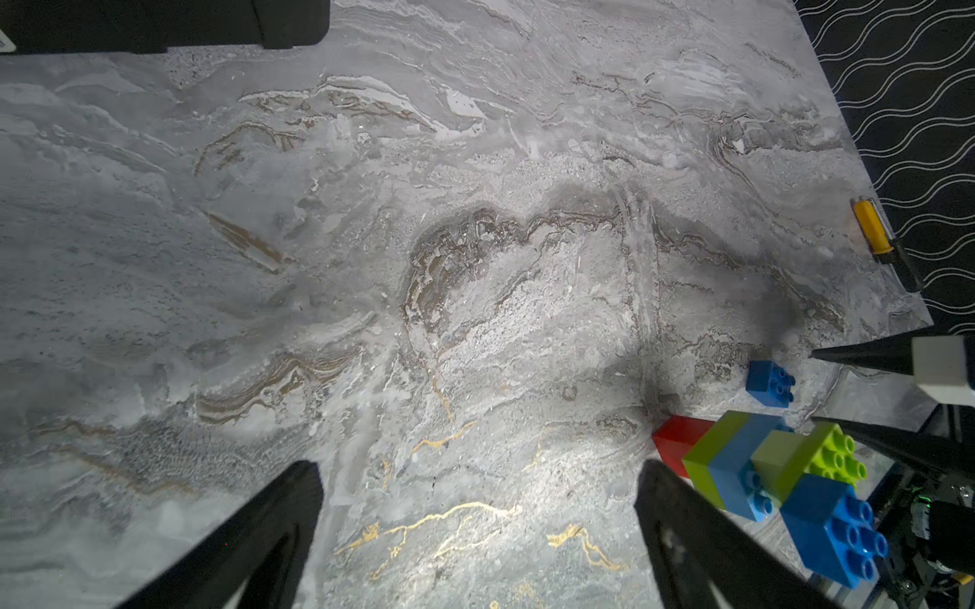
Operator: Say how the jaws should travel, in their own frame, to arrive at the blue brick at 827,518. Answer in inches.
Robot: Right by 6.6 inches; down by 3.2 inches; forward by 1.5 inches.
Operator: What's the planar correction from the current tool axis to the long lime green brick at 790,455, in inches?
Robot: Right by 7.3 inches; down by 3.5 inches.
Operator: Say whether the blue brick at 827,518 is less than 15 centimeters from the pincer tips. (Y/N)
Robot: N.
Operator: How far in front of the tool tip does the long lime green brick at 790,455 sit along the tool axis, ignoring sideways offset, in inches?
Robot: Roughly 3.1 inches.
